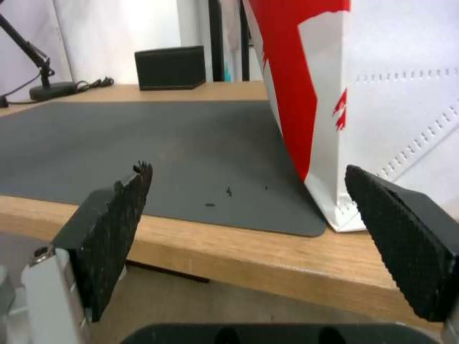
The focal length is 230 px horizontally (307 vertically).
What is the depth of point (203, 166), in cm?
34.5
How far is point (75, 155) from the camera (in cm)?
41.2
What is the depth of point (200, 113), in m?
0.539
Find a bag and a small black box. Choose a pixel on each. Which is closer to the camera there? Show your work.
Bag: pixel (361, 73), depth ≈ 19.6 cm
Small black box: pixel (176, 68), depth ≈ 75.0 cm
Comparison: 19.6 < 75.0
Closer to the camera: bag
